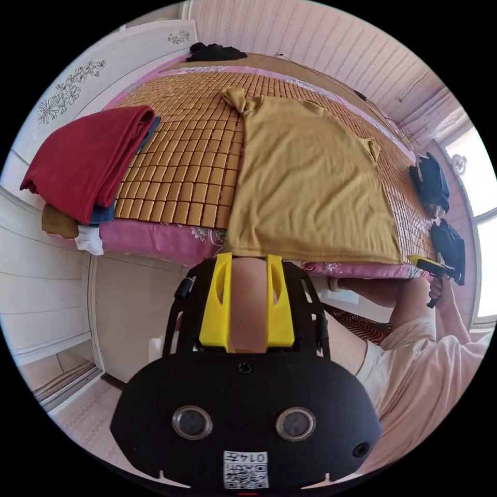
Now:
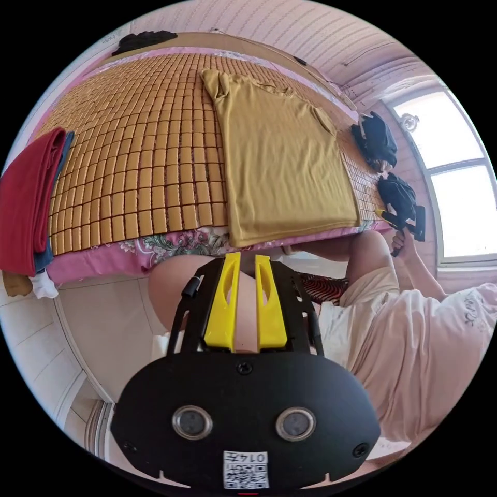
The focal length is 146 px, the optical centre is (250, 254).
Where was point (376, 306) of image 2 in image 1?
[416, 351]
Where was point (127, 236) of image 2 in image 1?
[201, 223]
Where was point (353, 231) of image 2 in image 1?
[404, 276]
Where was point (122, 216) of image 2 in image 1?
[201, 203]
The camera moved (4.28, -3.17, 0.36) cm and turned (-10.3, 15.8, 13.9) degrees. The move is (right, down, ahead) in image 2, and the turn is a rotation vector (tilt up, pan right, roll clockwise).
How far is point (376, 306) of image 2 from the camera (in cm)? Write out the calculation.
Match in image 1: (416, 351)
Lens distortion: too large to triangulate
Depth ≈ 23.0 cm
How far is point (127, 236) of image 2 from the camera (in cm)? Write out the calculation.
Match in image 1: (201, 223)
Lens distortion: too large to triangulate
Depth ≈ 17.7 cm
